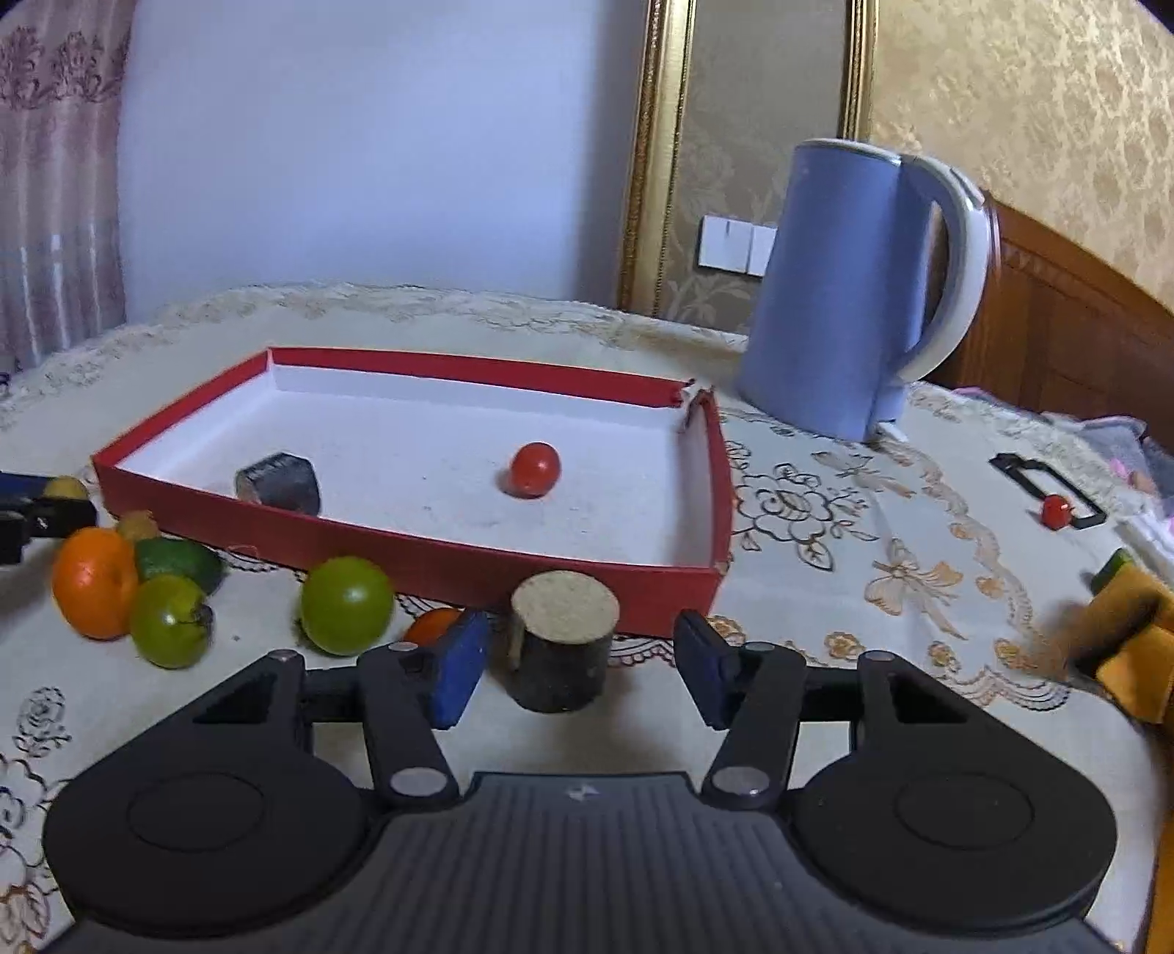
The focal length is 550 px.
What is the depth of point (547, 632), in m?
0.155
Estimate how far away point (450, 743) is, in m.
0.155
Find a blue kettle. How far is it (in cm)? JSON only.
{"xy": [844, 294], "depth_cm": 35.6}
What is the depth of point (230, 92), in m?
0.759
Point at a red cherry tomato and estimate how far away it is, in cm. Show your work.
Position in the image: (534, 470)
Edge pixels: (535, 442), (535, 497)
Size in pixels = 497 - 442 = 55 px
Actual size ~ 2.7 cm
Distance = focal length * actual size / size in pixels = 550 * 2.7 / 55 = 27.0 cm
